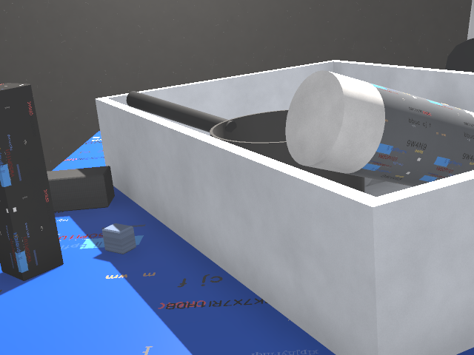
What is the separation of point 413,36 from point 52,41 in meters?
1.802

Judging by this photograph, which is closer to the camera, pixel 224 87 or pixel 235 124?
pixel 235 124

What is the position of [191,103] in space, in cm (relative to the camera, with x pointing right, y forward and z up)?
(-6.6, 94.6, 10.7)

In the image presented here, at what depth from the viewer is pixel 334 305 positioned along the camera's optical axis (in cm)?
43.5

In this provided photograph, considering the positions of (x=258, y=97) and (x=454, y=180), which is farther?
(x=258, y=97)

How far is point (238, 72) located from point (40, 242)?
105.22 inches

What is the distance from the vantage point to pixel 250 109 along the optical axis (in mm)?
992

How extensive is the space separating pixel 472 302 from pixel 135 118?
17.39 inches

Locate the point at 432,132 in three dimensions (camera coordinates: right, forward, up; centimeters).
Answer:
(15.7, 52.1, 3.6)

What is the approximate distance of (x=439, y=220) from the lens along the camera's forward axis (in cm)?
40.0

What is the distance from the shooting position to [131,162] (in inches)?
31.42

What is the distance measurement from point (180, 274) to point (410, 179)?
8.77 inches

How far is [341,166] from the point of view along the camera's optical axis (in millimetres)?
506

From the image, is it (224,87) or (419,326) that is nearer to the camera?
(419,326)

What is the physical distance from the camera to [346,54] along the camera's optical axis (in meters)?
3.311

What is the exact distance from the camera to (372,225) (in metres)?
0.377

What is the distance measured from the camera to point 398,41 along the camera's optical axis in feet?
10.983

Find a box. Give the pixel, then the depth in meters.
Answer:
(24, 190), 0.605 meters
